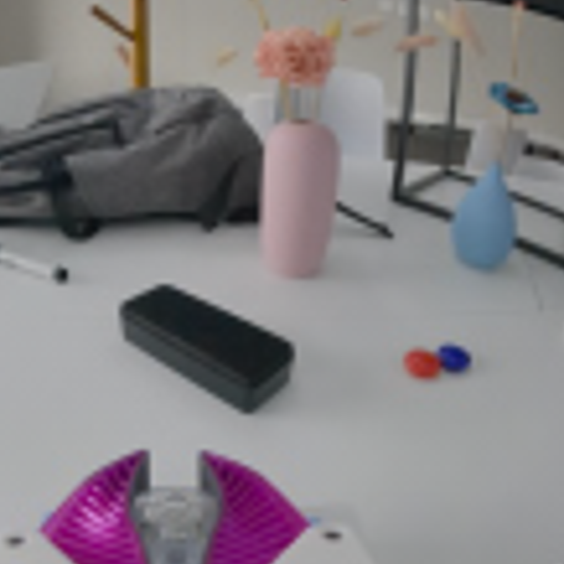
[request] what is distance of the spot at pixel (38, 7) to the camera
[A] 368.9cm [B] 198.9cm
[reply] B
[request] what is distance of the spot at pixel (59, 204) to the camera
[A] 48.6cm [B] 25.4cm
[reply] A
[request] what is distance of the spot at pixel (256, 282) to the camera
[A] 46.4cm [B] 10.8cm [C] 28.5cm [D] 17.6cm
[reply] A
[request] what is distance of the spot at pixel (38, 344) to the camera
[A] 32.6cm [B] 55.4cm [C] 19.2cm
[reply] A
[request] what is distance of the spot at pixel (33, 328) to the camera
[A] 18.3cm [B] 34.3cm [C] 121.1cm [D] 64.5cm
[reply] B
